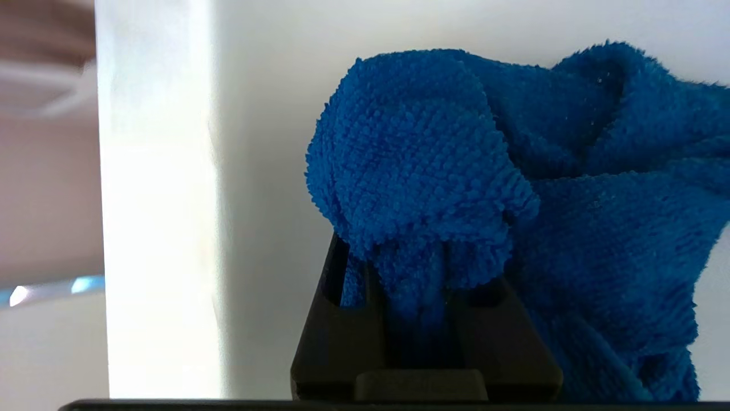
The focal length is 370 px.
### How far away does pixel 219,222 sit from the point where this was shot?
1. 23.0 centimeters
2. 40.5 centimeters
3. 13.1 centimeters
1. 23.0 centimeters

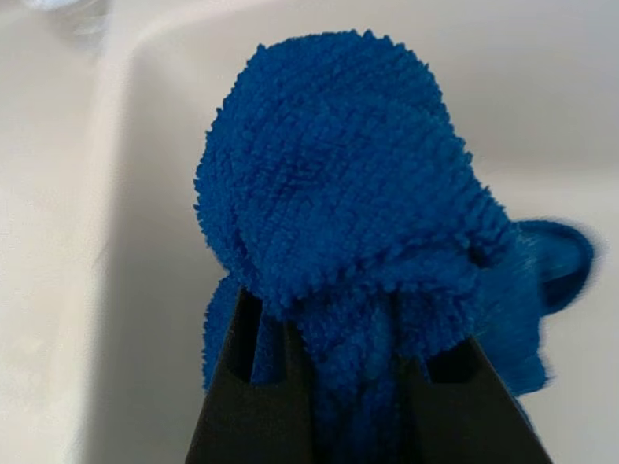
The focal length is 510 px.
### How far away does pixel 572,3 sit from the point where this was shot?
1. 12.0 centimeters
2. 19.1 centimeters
2. 19.1 centimeters

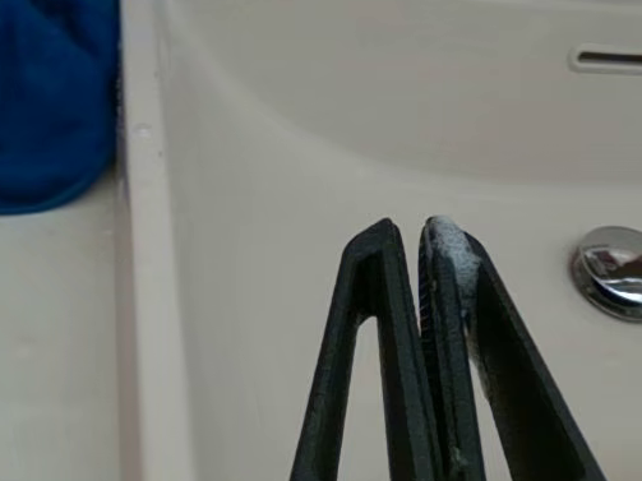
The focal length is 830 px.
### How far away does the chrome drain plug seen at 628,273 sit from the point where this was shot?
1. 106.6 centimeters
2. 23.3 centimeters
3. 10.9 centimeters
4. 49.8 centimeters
4. 49.8 centimeters

